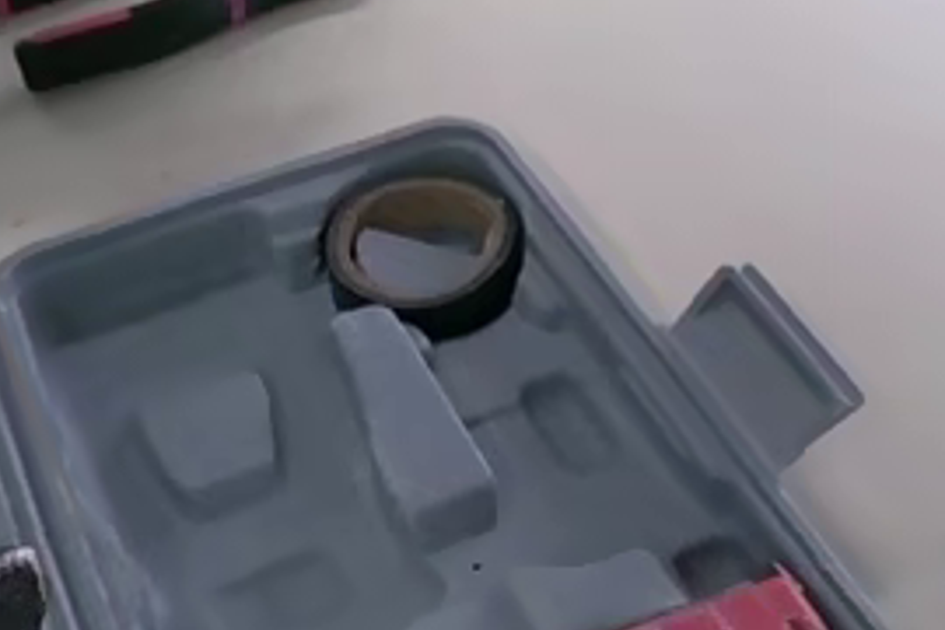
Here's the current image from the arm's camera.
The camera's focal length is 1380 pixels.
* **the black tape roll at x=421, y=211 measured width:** 43 millimetres
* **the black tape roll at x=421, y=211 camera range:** 308 millimetres
